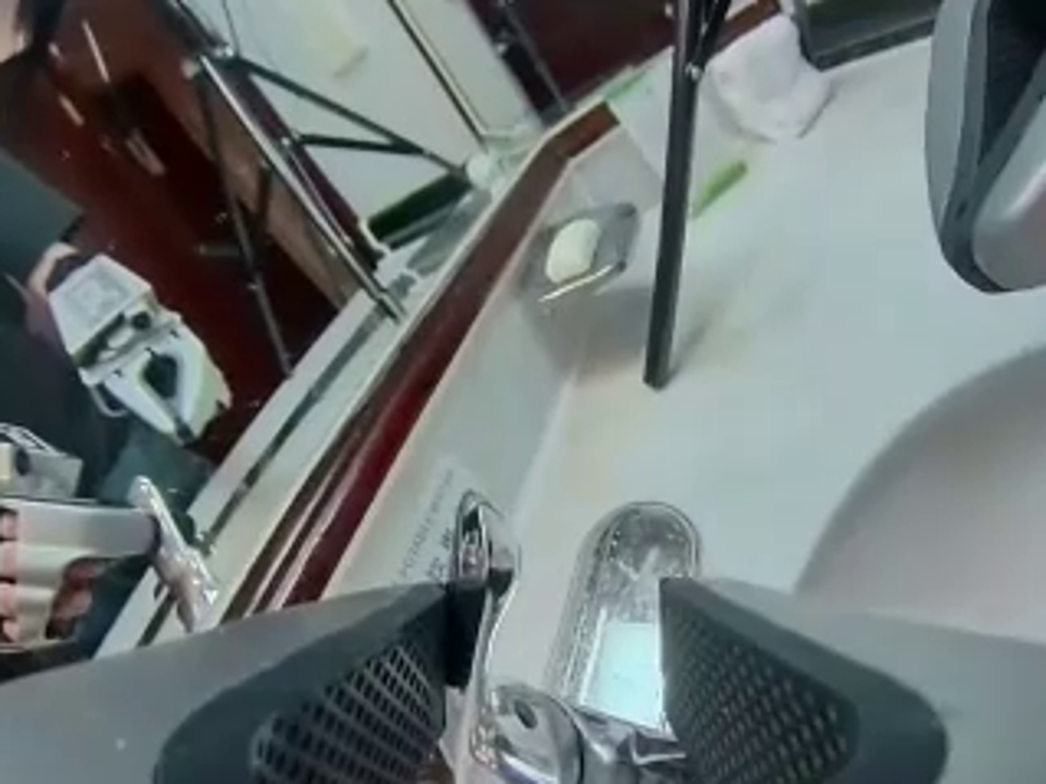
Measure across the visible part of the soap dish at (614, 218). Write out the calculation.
True size ≈ 8.5 cm
Edge pixels: (522, 270), (638, 234)
Apparent size = sqrt((638 - 522)^2 + (270 - 234)^2) = 121 px
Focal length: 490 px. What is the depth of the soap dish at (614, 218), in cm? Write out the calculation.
Depth = focal length * true size / apparent size = 490 * 8.5 / 121 = 34.4 cm
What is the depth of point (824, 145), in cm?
44.6
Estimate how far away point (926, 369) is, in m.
0.227
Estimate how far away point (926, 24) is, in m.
0.474
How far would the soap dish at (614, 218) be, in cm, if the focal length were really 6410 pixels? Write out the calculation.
Depth = focal length * true size / apparent size = 6410 * 8.5 / 121 = 450.3 cm
